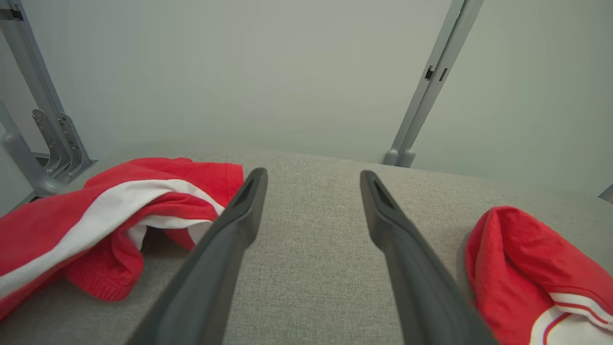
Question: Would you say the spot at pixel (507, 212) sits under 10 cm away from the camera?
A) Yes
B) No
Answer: B

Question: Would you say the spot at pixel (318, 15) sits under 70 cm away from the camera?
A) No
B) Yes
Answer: B

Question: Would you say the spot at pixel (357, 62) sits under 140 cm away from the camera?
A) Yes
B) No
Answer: A

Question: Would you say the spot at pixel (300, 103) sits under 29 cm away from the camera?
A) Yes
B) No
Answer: B

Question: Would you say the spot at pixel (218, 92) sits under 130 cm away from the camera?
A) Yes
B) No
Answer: A

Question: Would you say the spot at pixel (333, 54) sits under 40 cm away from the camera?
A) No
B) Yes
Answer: A

